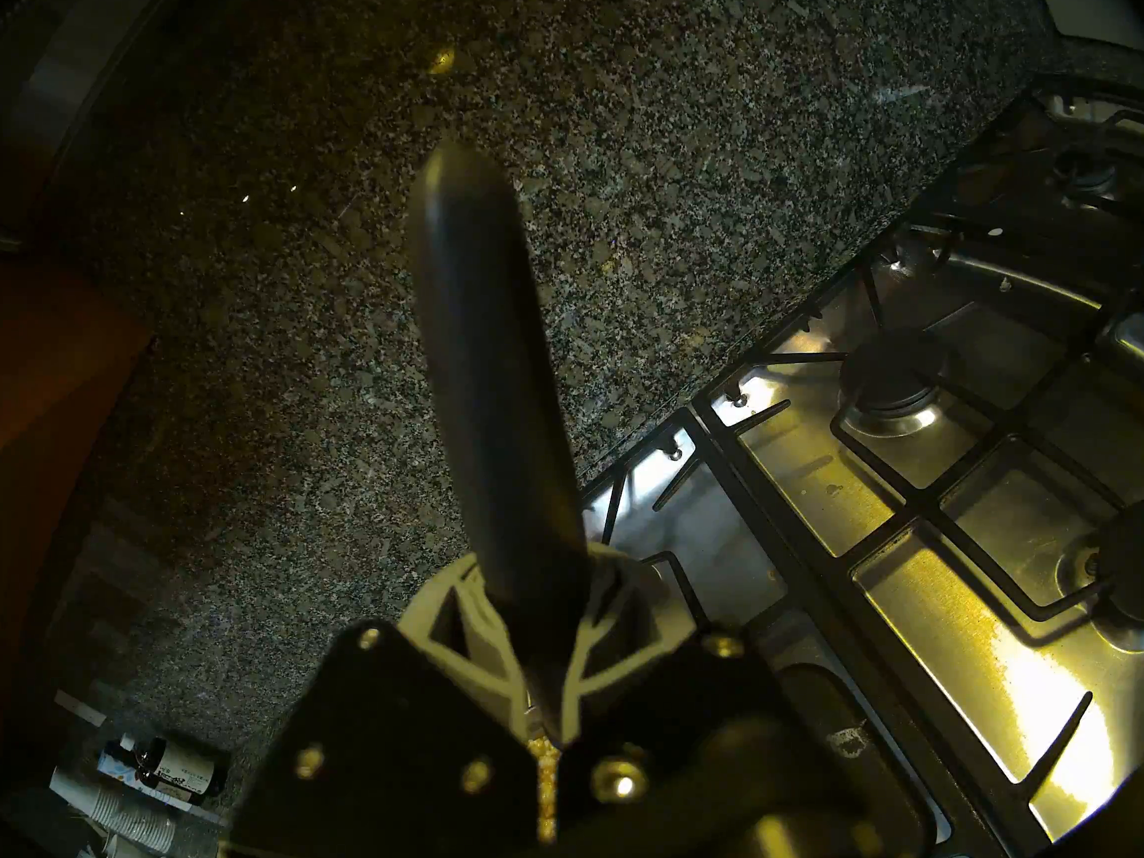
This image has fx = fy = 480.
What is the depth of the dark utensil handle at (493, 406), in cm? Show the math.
Real size ≈ 2.1 cm
Edge pixels: (438, 418), (556, 393)
Size in pixels = √((556 − 438)² + (418 − 393)²) = 121 px
Depth = focal length × real size ÷ size in pixels = 480 × 2.1 ÷ 121 = 8.3 cm
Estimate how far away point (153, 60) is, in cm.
31.8
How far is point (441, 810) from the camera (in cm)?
5.1
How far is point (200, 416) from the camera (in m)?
0.491
